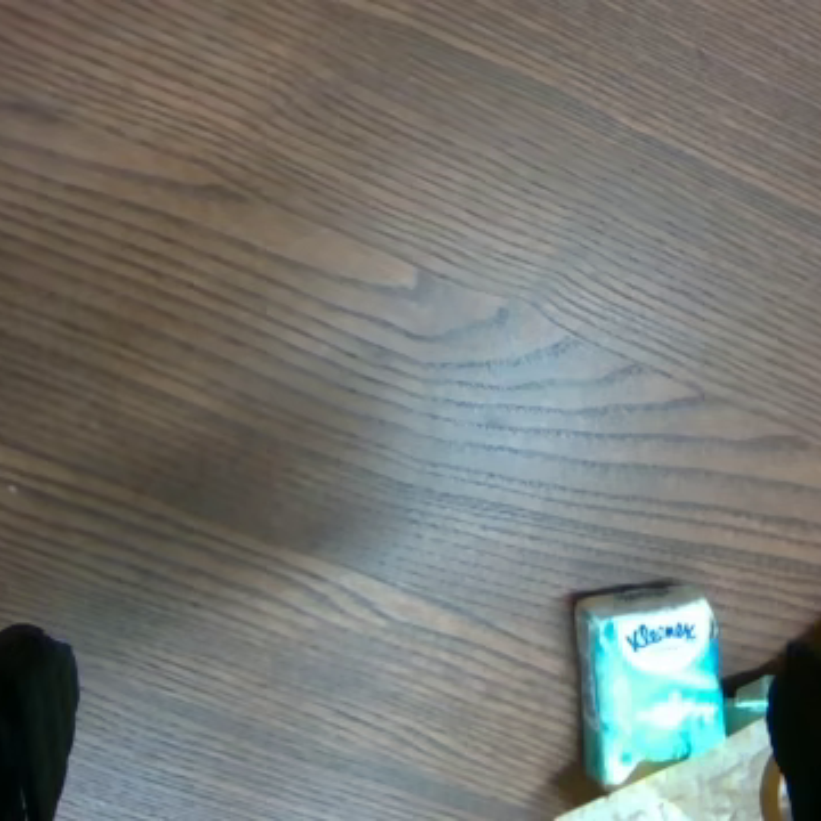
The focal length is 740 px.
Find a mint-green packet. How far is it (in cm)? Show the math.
Position in the image: (648, 626)
Opposite edges: (643, 588), (656, 763)
Size in the image = √((656 - 643)² + (763 - 588)²) = 175 px
Actual size ≈ 6.8 cm
Depth = focal length × actual size / size in the image = 740 × 6.8 / 175 = 28.8 cm
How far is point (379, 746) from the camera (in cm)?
30.4
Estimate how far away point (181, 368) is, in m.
0.29
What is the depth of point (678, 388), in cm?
31.5
